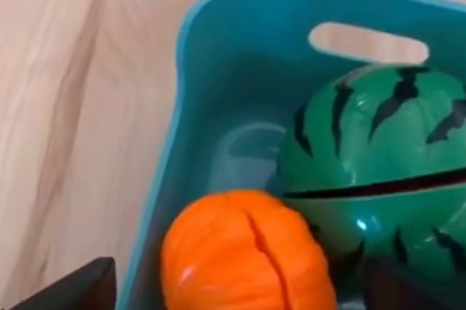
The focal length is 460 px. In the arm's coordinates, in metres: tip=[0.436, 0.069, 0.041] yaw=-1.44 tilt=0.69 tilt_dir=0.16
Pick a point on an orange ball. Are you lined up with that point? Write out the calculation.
Orange ball: at (249, 286)
Spot straight below the gripper: (238, 274)
Error right in the picture ≈ 0.001 m
Error up in the picture ≈ -0.004 m
Picture right, in the arm's axes = (cos(yaw), sin(yaw)) = (cos(-1.44), sin(-1.44)) = (0.130, -0.991)
Picture up, in the arm's axes = (-sin(yaw), cos(yaw)) = (0.991, 0.130)
Move = error right × picture right + error up × picture up = 0.001 × (0.130, -0.991) + (-0.004) × (0.991, 0.130) = (-0.004, -0.002) m
Target = tip + move = (0.436, 0.069) + (-0.004, -0.002) = (0.432, 0.067) m
Distance to move = √((-0.004)² + (-0.002)²) = 0.004 m
Lined up (within 0.02 m)? 0.004 < 0.02, so yes
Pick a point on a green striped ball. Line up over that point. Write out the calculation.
Green striped ball: at (403, 167)
Spot straight below the gripper: (238, 274)
Error right in the picture ≈ 0.038 m
Error up in the picture ≈ 0.022 m
Picture right, in the arm's axes = (cos(yaw), sin(yaw)) = (cos(-1.44), sin(-1.44)) = (0.130, -0.991)
Picture up, in the arm's axes = (-sin(yaw), cos(yaw)) = (0.991, 0.130)
Move = error right × picture right + error up × picture up = 0.038 × (0.130, -0.991) + 0.022 × (0.991, 0.130) = (0.027, -0.035) m
Target = tip + move = (0.436, 0.069) + (0.027, -0.035) = (0.463, 0.034) m
Distance to move = √(0.027² + (-0.035)²) = 0.044 m
Lined up before moving (within 0.02 m)? 0.044 ≥ 0.02, so no
